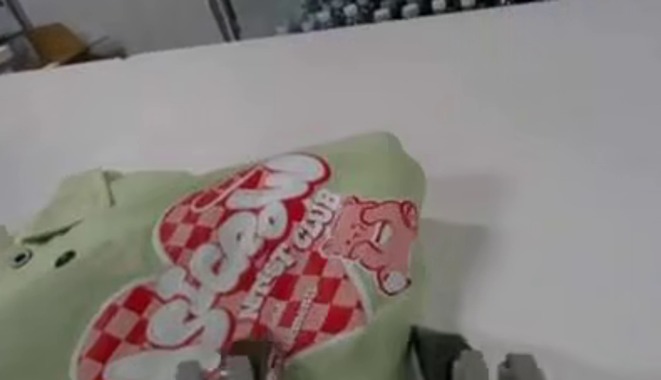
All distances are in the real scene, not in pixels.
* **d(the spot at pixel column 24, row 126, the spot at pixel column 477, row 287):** 62 cm
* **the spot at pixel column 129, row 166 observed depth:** 49 cm
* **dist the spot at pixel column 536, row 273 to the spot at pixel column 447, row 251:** 5 cm
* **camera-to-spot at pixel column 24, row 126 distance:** 68 cm
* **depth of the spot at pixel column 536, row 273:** 26 cm
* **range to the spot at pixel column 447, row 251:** 29 cm
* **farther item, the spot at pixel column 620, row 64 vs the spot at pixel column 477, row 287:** The spot at pixel column 620, row 64
